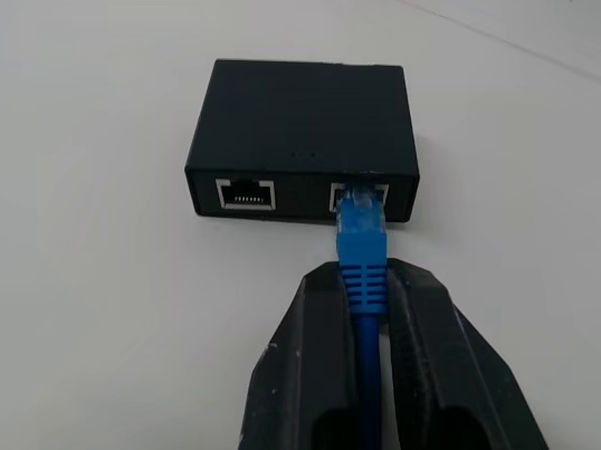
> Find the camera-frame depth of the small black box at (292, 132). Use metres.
0.109 m
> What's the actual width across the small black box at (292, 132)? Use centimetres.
5.5 cm
